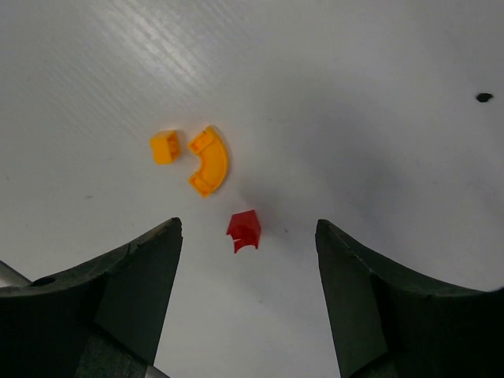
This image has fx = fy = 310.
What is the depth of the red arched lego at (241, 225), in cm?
20.3
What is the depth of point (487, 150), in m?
0.172
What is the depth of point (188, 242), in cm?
21.9
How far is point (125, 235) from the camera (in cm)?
22.3
